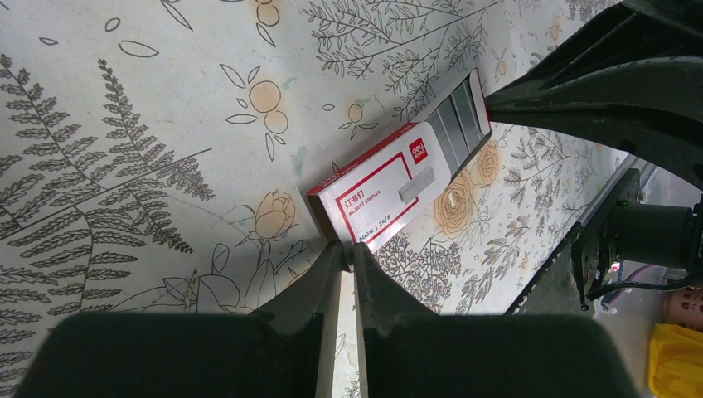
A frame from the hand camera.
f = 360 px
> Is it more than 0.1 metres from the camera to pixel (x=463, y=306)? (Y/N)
Y
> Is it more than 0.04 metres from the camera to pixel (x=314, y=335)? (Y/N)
Y
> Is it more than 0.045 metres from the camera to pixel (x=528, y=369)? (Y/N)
N
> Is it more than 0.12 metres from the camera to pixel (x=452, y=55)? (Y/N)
Y
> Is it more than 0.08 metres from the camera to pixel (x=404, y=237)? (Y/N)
Y
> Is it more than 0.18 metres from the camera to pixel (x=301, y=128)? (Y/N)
N
